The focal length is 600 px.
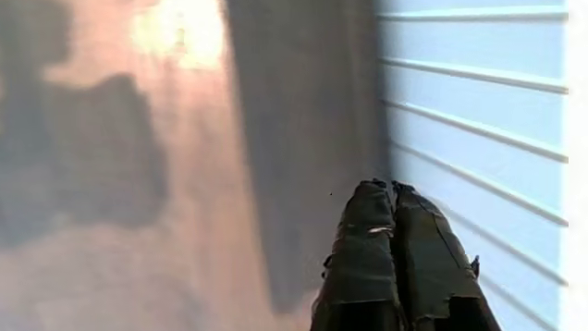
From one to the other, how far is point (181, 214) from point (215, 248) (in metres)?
0.05

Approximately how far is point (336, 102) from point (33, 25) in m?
0.27

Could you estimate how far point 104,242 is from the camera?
572 mm

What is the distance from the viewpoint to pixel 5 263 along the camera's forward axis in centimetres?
55.4

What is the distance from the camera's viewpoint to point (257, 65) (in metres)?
0.57

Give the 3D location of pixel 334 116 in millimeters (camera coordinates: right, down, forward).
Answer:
(40, -47, 594)

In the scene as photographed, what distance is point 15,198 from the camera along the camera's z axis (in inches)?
21.49

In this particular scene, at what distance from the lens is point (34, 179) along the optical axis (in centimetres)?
54.7

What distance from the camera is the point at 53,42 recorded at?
530 mm

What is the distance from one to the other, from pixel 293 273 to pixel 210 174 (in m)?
0.14

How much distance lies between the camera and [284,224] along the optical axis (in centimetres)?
60.7

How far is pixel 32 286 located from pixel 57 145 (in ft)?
0.45

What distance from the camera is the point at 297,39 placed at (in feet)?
1.88

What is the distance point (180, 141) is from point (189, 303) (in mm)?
166

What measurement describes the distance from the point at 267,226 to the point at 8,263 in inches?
9.50

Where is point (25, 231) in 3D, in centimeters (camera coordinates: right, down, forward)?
(-24.4, 6.1, 55.3)

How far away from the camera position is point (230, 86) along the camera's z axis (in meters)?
0.57

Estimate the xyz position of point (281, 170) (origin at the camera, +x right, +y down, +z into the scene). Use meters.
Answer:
(-0.012, 0.006, 0.594)
